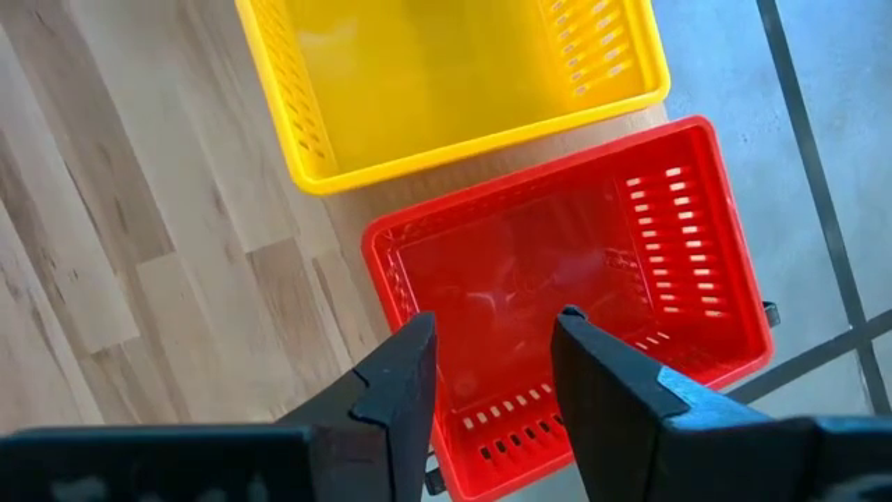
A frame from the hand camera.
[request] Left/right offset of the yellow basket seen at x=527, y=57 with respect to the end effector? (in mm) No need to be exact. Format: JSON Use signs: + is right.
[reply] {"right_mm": 28}
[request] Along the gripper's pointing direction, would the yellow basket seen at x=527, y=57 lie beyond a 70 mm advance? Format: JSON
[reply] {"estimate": true}
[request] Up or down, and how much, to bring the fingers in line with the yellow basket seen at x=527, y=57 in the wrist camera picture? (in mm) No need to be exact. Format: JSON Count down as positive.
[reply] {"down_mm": -68}
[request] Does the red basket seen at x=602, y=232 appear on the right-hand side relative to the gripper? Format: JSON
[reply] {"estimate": true}
